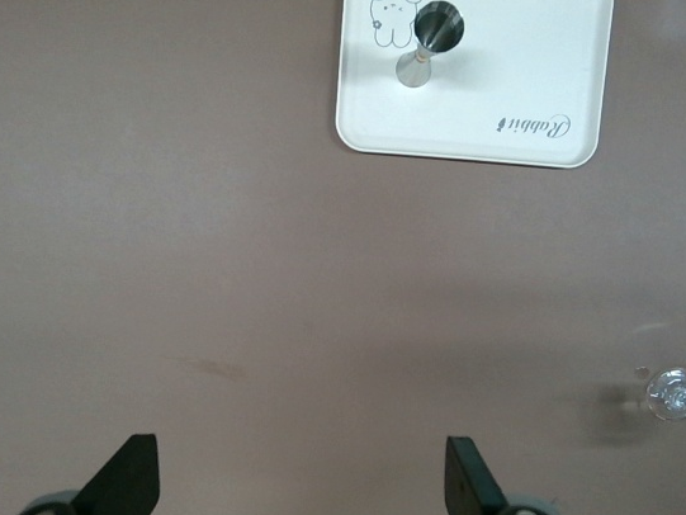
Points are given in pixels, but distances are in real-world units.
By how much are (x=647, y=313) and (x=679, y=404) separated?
0.403ft

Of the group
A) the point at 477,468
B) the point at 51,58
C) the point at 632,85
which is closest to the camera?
the point at 477,468

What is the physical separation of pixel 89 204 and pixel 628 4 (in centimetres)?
66.7

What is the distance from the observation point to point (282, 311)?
0.582 meters

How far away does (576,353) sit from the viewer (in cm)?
60.6

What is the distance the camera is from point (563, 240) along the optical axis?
0.597m

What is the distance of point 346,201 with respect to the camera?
58.0 centimetres

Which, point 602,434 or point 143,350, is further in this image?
point 602,434

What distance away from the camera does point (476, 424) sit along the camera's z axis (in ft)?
1.977

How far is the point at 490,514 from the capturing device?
112 millimetres

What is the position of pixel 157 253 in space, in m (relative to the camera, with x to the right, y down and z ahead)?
(-0.217, -0.005, 0.570)

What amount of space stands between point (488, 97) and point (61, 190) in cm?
50.6

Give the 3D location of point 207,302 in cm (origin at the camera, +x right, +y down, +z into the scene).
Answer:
(-16.0, 5.4, 57.6)

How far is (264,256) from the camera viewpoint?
22.73 inches

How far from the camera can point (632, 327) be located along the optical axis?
0.608 meters

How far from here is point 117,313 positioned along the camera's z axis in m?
0.571

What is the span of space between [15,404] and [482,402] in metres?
0.566

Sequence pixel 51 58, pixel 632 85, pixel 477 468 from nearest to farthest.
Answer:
pixel 477 468 → pixel 51 58 → pixel 632 85

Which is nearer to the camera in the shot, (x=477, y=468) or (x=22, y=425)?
(x=477, y=468)

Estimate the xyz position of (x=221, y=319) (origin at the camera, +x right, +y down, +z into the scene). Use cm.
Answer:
(-14.5, 7.3, 57.8)

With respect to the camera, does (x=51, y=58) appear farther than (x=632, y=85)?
No

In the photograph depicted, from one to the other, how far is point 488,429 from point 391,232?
0.898 feet

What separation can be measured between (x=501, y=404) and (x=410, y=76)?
40.7 centimetres
